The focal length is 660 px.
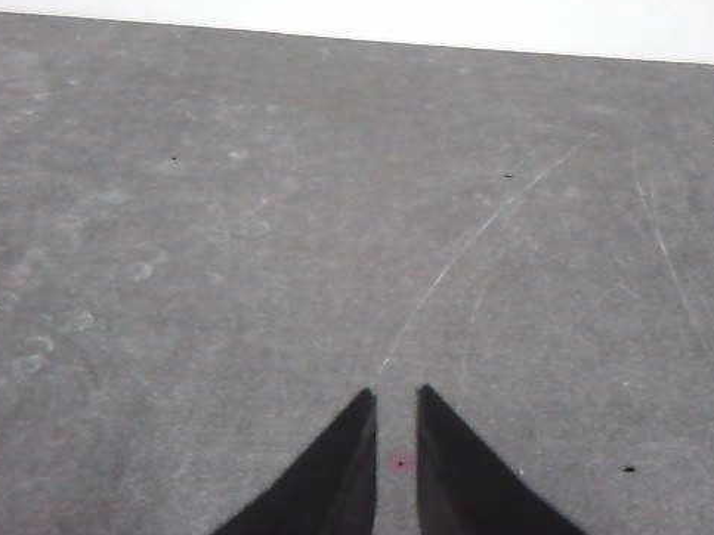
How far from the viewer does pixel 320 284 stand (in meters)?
0.34

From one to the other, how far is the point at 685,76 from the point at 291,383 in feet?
1.89

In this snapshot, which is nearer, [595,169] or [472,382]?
[472,382]

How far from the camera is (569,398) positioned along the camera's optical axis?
28.7cm

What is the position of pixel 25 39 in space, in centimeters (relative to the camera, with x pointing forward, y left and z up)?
(60.1, 29.0, 20.1)

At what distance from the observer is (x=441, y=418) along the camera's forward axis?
0.11 meters

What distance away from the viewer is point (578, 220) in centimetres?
41.0

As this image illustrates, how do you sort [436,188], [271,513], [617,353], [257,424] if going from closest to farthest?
[271,513], [257,424], [617,353], [436,188]

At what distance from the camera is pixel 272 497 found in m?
0.09

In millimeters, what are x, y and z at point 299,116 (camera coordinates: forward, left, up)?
(512, 44, 116)

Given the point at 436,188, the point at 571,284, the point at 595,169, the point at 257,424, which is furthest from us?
the point at 595,169

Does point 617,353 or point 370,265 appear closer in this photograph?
point 617,353

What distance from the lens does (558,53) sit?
0.67m

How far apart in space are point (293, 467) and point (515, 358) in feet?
0.75

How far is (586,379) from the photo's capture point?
0.973ft

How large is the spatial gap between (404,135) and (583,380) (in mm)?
260

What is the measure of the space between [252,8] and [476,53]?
0.744ft

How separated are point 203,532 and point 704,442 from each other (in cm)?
20.0

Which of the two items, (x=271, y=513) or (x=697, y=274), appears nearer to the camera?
(x=271, y=513)

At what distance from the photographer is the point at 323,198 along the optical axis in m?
0.41

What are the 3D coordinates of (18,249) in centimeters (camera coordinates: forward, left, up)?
(34.8, 17.0, 1.0)

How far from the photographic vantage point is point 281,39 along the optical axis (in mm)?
659

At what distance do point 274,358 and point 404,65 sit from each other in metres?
0.41
